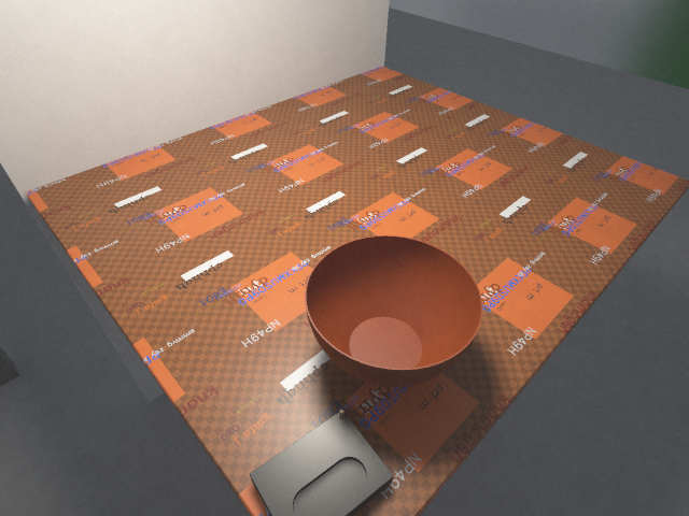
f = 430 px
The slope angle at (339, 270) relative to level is 73 degrees.
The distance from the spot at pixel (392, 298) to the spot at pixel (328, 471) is 27.8 centimeters.
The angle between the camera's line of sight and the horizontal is 44 degrees.
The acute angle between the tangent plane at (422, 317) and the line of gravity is 42 degrees.
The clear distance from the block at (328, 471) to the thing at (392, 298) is 4.2 centimeters.
